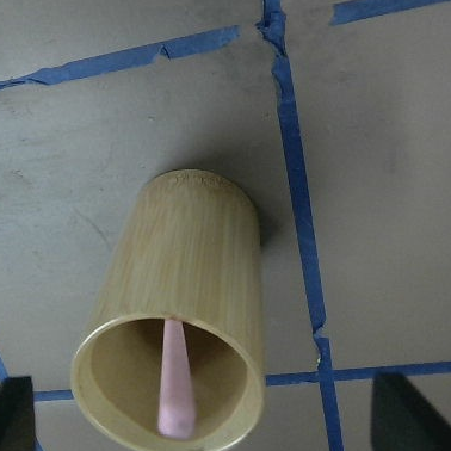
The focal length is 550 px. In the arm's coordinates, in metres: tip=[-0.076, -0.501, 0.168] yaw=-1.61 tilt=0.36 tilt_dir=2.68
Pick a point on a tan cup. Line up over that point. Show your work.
Tan cup: at (186, 255)
Going straight down, the gripper lands at: (227, 166)
Gap right in the image: about -0.014 m
Gap up in the image: about -0.008 m
Image right, in the arm's axes = (cos(yaw), sin(yaw)) = (cos(-1.61), sin(-1.61)) = (-0.039, -0.999)
Image up, in the arm's axes = (-sin(yaw), cos(yaw)) = (0.999, -0.039)
Move = gap right * image right + gap up * image up = -0.014 * (-0.039, -0.999) + (-0.008) * (0.999, -0.039) = (-0.007, 0.014) m
Target = tip + move = (-0.076, -0.501) + (-0.007, 0.014) = (-0.083, -0.487) m
Distance to move = sqrt((-0.007)^2 + 0.014^2) = 0.016 m
Already lined up (within 0.02 m)? 0.016 < 0.02, so yes
